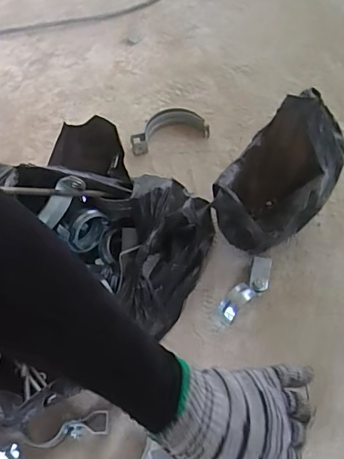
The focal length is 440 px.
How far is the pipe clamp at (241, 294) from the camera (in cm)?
55.8
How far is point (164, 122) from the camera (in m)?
0.689
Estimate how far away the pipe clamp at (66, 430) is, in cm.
49.0
